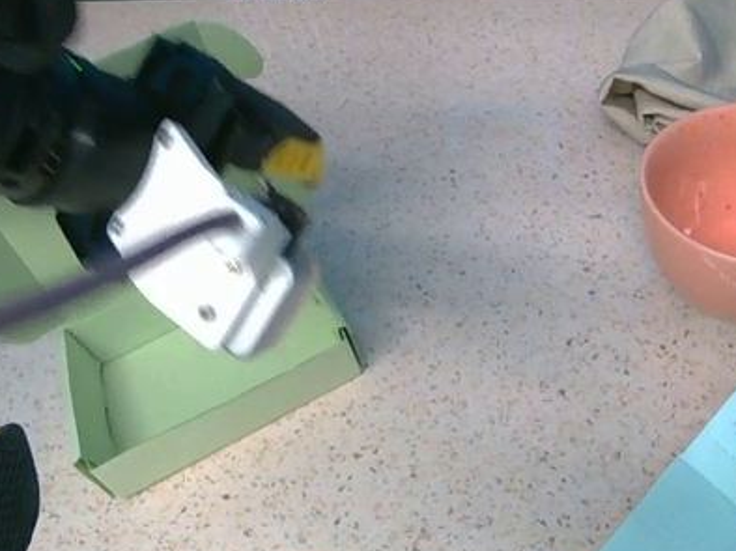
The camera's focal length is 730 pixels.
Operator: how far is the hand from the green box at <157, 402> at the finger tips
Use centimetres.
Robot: 37.1 cm
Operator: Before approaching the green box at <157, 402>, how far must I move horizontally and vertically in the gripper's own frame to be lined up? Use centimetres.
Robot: 13.2 cm to the left / 22.9 cm down
